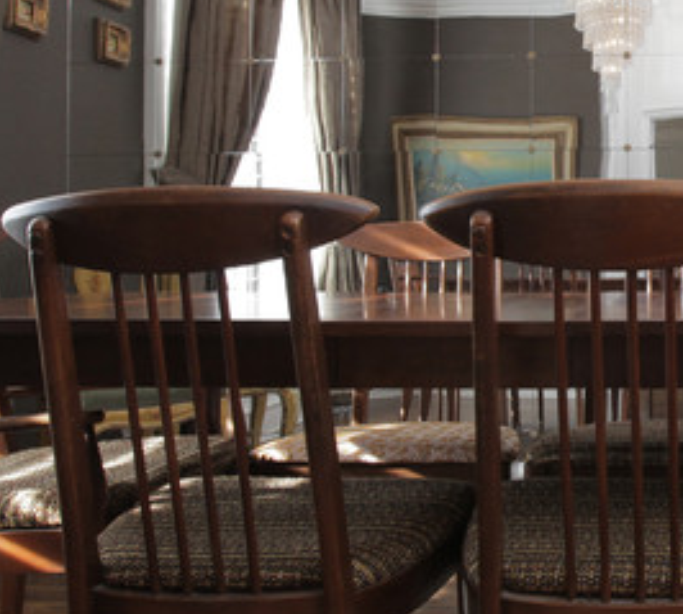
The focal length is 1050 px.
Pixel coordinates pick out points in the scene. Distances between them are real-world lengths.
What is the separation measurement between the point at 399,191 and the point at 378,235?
1625 mm

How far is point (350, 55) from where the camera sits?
14.6 feet

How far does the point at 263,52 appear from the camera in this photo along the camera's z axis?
4.56m

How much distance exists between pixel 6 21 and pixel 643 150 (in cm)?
251

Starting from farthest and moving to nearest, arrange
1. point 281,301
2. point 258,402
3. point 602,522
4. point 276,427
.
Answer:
point 276,427 > point 258,402 > point 281,301 > point 602,522

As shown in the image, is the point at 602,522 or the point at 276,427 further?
the point at 276,427

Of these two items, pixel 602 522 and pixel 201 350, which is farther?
pixel 201 350

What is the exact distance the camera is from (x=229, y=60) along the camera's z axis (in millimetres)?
4572

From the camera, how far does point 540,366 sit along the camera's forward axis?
1.53 meters

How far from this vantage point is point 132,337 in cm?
161

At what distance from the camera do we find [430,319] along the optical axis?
1.54 metres

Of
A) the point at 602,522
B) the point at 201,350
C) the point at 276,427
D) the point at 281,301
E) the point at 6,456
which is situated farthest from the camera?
the point at 276,427

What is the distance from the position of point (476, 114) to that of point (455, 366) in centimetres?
300

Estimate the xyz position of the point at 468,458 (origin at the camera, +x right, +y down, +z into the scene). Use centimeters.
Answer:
(28, 33, 232)

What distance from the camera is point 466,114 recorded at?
4.41 metres

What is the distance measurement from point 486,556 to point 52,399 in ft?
1.95

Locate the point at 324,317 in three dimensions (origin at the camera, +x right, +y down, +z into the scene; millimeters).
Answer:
(-22, 13, 1707)

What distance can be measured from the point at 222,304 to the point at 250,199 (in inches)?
5.3

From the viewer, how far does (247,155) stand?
463cm

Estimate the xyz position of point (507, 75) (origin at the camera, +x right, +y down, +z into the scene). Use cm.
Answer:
(71, -98, 435)

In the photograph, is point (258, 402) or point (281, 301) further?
point (258, 402)

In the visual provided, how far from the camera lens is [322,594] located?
1424mm

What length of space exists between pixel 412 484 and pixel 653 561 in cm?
51
